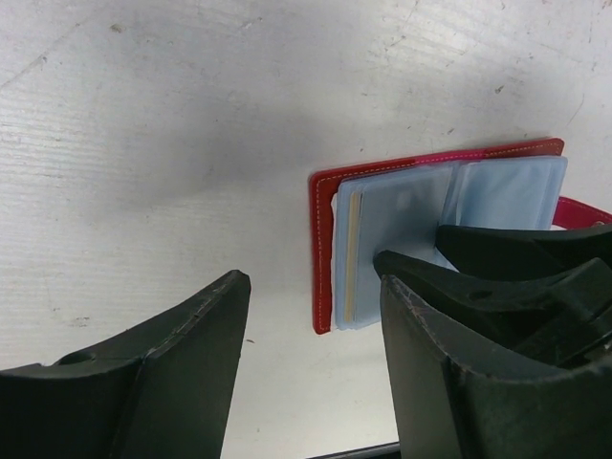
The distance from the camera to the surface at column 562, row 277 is 12.3 centimetres.
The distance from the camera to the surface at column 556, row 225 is 27.8 centimetres.
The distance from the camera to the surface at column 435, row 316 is 9.9 centimetres.
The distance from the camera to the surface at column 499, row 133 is 22.9 centimetres.
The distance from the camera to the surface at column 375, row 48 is 18.3 centimetres.
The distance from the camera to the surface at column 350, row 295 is 23.6 centimetres.
